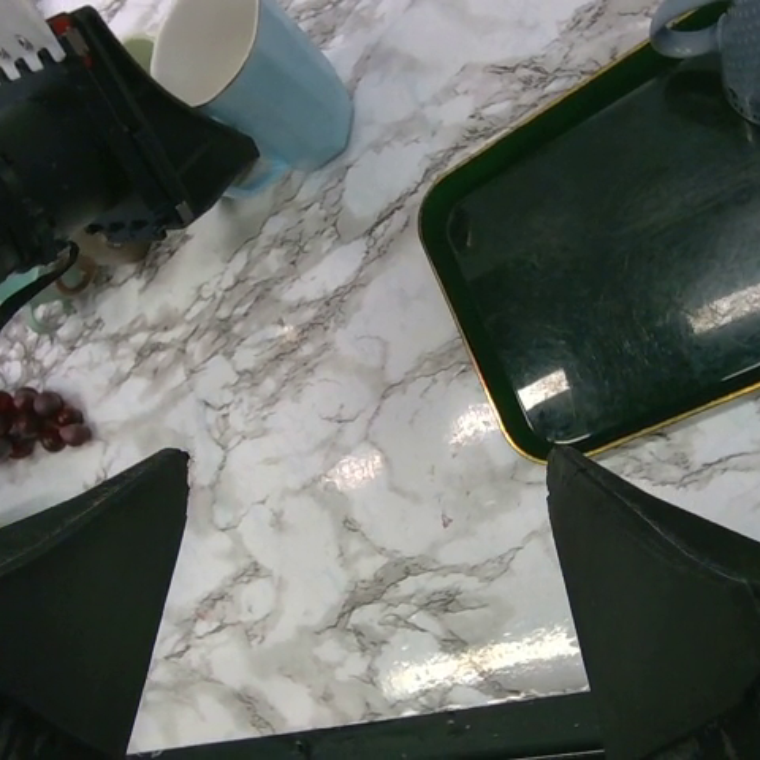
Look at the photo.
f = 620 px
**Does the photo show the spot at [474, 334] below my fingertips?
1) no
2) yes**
1

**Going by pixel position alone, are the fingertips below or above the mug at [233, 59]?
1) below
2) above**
1

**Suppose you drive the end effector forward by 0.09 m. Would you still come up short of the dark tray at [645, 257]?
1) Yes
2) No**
1

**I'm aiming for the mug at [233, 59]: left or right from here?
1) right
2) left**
2

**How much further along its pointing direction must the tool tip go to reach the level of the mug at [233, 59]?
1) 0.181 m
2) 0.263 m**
2

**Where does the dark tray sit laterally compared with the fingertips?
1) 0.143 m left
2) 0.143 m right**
2

